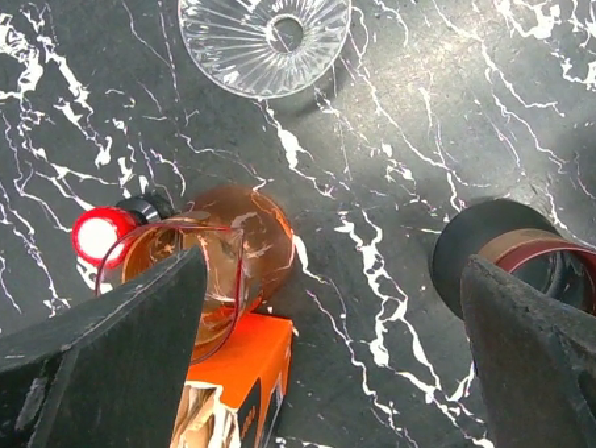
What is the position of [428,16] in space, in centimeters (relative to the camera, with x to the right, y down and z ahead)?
(8.9, -14.2, 34.0)

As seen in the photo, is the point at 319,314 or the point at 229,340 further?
the point at 319,314

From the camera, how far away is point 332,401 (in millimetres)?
388

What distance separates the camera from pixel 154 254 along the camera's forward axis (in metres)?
0.301

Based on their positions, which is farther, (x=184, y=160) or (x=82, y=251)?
(x=184, y=160)

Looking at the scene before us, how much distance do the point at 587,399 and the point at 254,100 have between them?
0.320 m

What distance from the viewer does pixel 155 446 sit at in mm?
117

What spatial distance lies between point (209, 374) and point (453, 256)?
0.579 feet

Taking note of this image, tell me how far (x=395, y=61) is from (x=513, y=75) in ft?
0.268

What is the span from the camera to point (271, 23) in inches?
13.93

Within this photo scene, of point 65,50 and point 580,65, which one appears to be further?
point 65,50

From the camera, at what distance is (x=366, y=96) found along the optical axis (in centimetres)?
35.3

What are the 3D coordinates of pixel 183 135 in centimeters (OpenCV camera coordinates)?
(-8.1, -6.4, 37.4)

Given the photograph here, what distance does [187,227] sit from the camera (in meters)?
0.272

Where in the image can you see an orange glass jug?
[265,240]

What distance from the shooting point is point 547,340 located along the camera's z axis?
0.278 ft

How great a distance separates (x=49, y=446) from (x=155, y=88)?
33.0 centimetres

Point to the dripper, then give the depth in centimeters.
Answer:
[265, 8], 35.3 centimeters

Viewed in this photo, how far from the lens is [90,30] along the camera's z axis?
0.373m

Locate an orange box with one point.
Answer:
[215,434]
